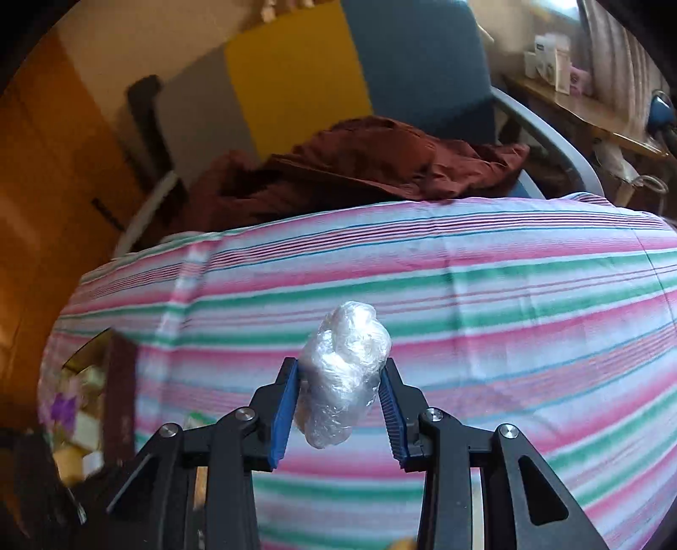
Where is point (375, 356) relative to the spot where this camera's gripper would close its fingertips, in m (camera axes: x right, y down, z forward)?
(0.015, -0.011, -0.019)

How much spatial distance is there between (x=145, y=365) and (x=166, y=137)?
89.7 cm

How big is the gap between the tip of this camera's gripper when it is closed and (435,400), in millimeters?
97

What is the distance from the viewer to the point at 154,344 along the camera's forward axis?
280 millimetres

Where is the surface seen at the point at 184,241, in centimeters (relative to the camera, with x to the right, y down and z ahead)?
(-26.6, -9.6, 39.2)

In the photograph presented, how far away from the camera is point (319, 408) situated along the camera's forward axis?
108mm

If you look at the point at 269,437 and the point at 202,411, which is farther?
the point at 202,411

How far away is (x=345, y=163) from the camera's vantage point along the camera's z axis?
36.1 centimetres

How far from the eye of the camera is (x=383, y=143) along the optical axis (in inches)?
13.36

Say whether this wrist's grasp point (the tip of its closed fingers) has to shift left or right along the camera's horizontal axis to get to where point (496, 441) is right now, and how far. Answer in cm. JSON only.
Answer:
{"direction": "right", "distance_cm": 5.0}

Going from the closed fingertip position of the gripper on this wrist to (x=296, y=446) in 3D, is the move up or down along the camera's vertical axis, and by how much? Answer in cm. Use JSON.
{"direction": "down", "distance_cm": 8.3}

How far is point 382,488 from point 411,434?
0.12 metres

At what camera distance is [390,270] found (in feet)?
0.81

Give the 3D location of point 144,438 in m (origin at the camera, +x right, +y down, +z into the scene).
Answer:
(-0.230, 0.171, 0.214)

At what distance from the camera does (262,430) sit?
0.07 meters

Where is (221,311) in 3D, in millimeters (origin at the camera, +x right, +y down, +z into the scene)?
(-130, 17, 276)

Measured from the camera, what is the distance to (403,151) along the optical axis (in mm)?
339

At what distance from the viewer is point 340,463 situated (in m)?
0.17

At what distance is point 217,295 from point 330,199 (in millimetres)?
207

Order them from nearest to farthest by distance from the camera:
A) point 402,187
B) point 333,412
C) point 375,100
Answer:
1. point 333,412
2. point 402,187
3. point 375,100

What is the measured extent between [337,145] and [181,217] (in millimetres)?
368

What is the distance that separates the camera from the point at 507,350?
17.7cm

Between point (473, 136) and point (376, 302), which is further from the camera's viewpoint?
point (473, 136)

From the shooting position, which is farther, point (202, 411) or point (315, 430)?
point (202, 411)

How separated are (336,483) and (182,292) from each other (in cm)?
30.9

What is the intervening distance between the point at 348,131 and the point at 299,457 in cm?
44.5

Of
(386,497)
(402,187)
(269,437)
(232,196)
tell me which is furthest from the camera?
(232,196)
